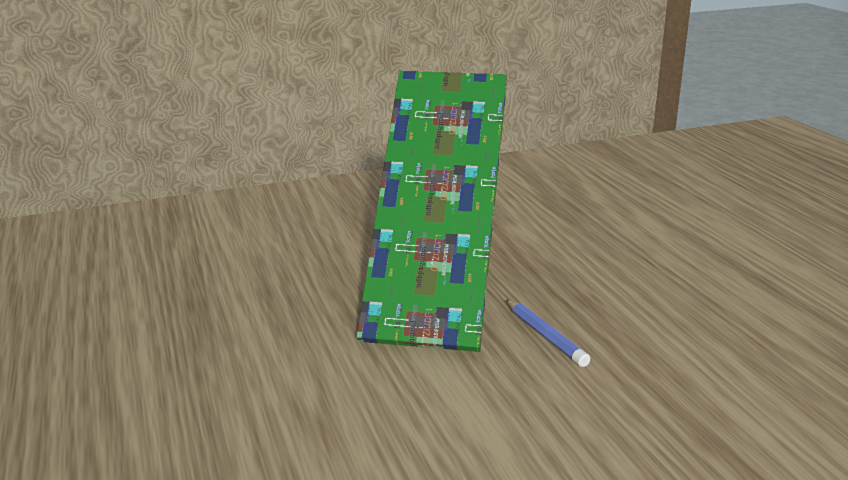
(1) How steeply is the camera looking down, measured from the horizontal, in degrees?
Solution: About 25 degrees
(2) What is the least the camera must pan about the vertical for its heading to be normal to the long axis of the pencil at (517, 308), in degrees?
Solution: About 62 degrees
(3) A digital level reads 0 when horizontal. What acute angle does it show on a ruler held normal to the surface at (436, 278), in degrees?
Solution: About 49 degrees
